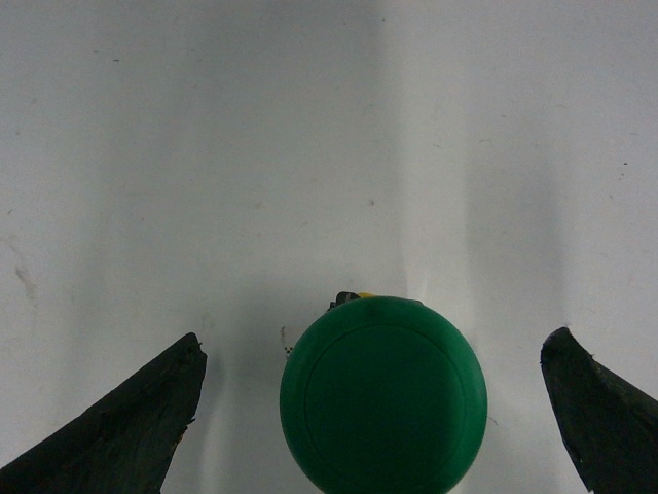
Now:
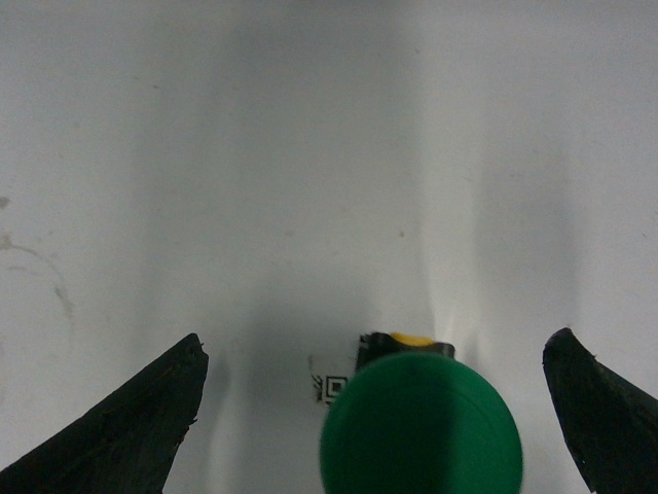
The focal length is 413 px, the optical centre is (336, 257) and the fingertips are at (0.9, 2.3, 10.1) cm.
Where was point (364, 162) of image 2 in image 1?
[332, 132]
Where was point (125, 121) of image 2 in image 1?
[85, 96]
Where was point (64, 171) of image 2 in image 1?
[19, 149]
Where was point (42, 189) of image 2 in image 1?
out of view
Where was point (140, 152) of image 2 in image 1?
[102, 128]
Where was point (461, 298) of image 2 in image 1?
[434, 265]
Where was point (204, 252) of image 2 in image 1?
[171, 227]
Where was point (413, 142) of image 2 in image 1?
[382, 111]
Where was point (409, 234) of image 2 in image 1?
[380, 202]
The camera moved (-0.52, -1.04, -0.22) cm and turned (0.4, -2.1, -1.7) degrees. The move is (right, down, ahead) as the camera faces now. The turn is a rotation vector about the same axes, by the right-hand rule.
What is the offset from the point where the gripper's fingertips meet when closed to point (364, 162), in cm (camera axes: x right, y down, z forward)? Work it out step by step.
In image 1: (332, 132)
Lens distortion: small
With the camera's turn undone = (332, 132) rotated by (-0.4, 2.1, 1.7) degrees = (351, 135)
Parallax in y = 135 - 162 = -27 px
Pixels from centre = 135 - 257 = -122 px
Depth = (focal length * move down - pixels from centre * move ahead) / parallax = (413 * (-1.04) - (-122) * (-0.22)) / (-27) = (-429.52 - 26.84) / (-27) = -456.36 / (-27) = 16.9 cm
Right of the camera = (x - centre x) * depth / focal length = (364 - 336) * 16.9 / 413 = 1.1 cm
Down from the camera = (y - centre y) * depth / focal length = (162 - 257) * 16.9 / 413 = -3.9 cm
Offset = (right, down, depth) - fingertips = (1.1, -3.9, 16.9) - (0.9, 2.3, 10.1) = (0.2, -6.2, 6.8) cm
Between the fingers? no
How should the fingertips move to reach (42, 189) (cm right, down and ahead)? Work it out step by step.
In image 1: out of view, so can't triangulate
Depth ~ 17.1 cm
Right of the camera = (x - centre x) * depth / focal length = (42 - 336) * 17.1 / 413 = -12.2 cm
Down from the camera = (y - centre y) * depth / focal length = (189 - 257) * 17.1 / 413 = -2.8 cm
Offset = (right, down, depth) - fingertips = (-12.2, -2.8, 17.1) - (0.9, 2.3, 10.1) = (-13.1, -5.1, 7.0) cm
Between the fingers? no
